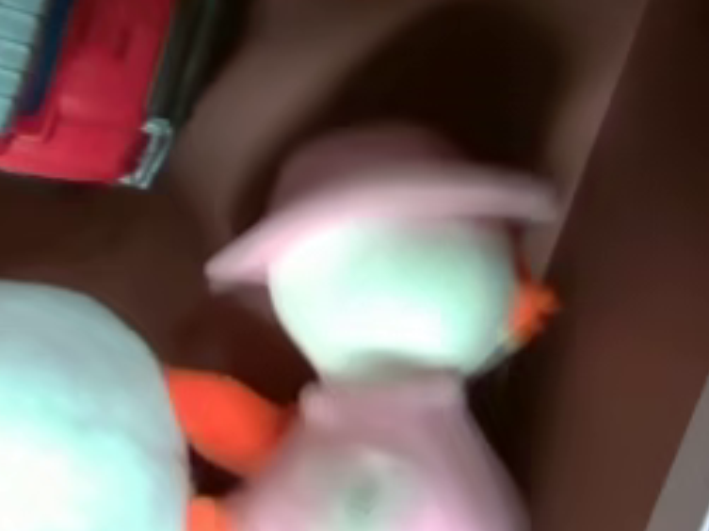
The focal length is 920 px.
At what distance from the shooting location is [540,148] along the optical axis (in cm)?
20.7

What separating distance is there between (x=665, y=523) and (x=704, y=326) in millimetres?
29

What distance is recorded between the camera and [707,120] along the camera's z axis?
0.158 meters

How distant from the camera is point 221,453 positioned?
186mm

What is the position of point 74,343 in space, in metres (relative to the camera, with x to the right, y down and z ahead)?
(-0.048, 0.013, 0.158)

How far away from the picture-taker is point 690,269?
14.7cm

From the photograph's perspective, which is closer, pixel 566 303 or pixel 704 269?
pixel 704 269

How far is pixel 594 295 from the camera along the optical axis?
182mm

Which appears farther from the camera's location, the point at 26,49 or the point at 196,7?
the point at 196,7

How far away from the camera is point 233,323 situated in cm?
21.1

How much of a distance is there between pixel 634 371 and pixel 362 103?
0.274ft

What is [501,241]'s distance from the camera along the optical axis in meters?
0.166

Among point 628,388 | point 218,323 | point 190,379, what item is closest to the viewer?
point 628,388

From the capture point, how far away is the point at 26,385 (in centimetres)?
14.8

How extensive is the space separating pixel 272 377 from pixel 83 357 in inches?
2.51

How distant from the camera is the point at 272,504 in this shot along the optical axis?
0.558ft

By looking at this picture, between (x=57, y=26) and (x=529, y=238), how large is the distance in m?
0.116

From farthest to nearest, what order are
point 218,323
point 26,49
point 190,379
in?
point 218,323 > point 190,379 > point 26,49

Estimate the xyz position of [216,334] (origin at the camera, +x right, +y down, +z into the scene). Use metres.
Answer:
(-0.032, 0.015, 0.211)

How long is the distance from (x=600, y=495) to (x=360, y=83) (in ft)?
0.323

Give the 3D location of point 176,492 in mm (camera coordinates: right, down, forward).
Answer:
(-31, 39, 162)

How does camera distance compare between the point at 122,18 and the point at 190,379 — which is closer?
the point at 122,18

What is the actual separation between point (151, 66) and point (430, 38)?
0.070 metres
